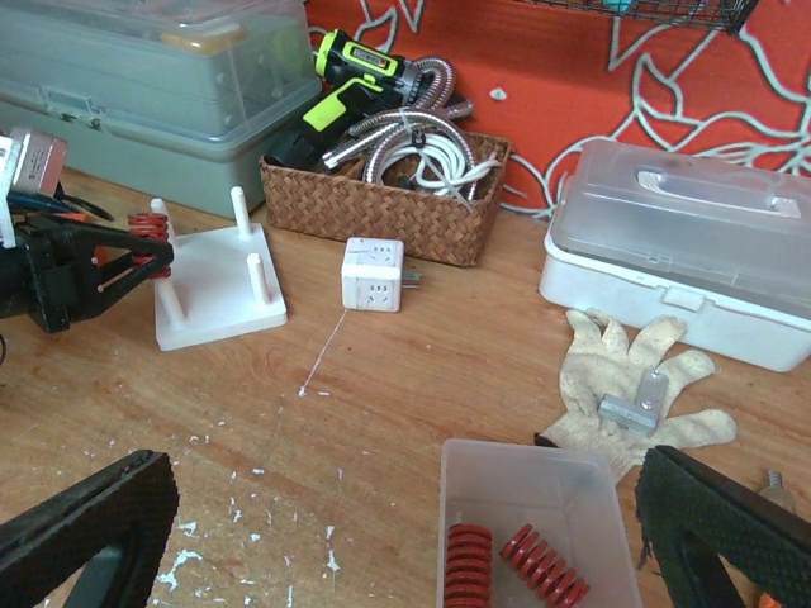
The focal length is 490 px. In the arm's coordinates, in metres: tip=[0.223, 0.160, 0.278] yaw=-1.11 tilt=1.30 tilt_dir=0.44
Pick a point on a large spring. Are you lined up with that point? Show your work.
Large spring: pixel (539, 566)
Going straight down, the gripper lands: below the picture
Offset right in the picture ≈ 0.096 m
Offset up in the picture ≈ 0.066 m
Picture right, in the arm's axes = (cos(yaw), sin(yaw)) = (cos(-1.11), sin(-1.11)) = (0.445, -0.896)
Picture up, in the arm's axes = (-sin(yaw), cos(yaw)) = (0.896, 0.445)
Move = offset right × picture right + offset up × picture up = 0.096 × (0.445, -0.896) + 0.066 × (0.896, 0.445) = (0.102, -0.057) m
Target = tip + move = (0.223, 0.160) + (0.102, -0.057) = (0.325, 0.103) m
Length of the move = √(0.102² + (-0.057)²) = 0.117 m
Lined up (within 0.02 m)? 0.117 ≥ 0.02, so no
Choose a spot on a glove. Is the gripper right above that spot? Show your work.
Glove: pixel (601, 366)
Going straight down, the gripper lands: below the picture
Offset right in the picture ≈ 0.196 m
Offset up in the picture ≈ 0.251 m
Picture right, in the arm's axes = (cos(yaw), sin(yaw)) = (cos(-1.11), sin(-1.11)) = (0.445, -0.896)
Picture up, in the arm's axes = (-sin(yaw), cos(yaw)) = (0.896, 0.445)
Move = offset right × picture right + offset up × picture up = 0.196 × (0.445, -0.896) + 0.251 × (0.896, 0.445) = (0.312, -0.064) m
Target = tip + move = (0.223, 0.160) + (0.312, -0.064) = (0.535, 0.096) m
Length of the move = √(0.312² + (-0.064)²) = 0.318 m
Lined up (within 0.02 m)? 0.318 ≥ 0.02, so no
